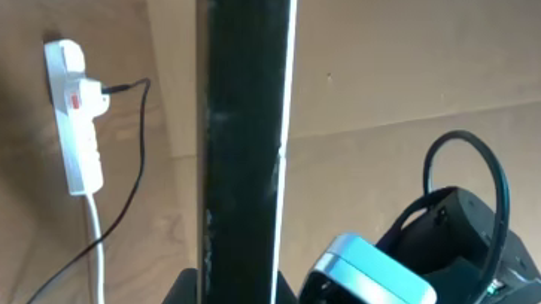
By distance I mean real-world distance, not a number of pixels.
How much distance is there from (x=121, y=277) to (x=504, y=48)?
80.1 cm

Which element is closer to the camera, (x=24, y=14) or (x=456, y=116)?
(x=24, y=14)

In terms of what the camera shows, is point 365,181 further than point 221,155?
Yes

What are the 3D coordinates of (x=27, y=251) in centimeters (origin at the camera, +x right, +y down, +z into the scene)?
(-27.1, 11.1, 52.6)

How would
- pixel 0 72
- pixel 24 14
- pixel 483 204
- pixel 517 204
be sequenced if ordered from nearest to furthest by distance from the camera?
pixel 483 204, pixel 0 72, pixel 24 14, pixel 517 204

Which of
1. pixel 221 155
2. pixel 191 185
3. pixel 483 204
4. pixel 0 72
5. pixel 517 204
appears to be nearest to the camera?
pixel 221 155

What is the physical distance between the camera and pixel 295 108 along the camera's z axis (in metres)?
1.017

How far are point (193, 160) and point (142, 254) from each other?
0.942 feet

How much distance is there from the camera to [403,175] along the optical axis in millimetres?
994

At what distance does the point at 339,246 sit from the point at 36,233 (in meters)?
0.466

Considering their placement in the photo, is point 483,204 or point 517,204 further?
point 517,204

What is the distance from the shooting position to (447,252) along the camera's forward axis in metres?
0.262

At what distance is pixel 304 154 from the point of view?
1.024 m

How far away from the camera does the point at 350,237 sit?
193mm

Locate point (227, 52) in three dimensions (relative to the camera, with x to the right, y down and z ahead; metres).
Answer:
(-0.005, -0.011, 0.054)

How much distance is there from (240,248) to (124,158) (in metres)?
0.795

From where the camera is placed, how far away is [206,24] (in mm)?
53

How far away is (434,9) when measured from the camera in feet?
3.106

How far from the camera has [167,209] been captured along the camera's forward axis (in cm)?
100.2

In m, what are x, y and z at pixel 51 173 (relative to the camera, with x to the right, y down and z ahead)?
(-0.276, 0.028, 0.591)

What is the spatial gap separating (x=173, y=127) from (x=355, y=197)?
41.9 cm

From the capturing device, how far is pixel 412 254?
275mm

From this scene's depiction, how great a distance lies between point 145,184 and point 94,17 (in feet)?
1.034
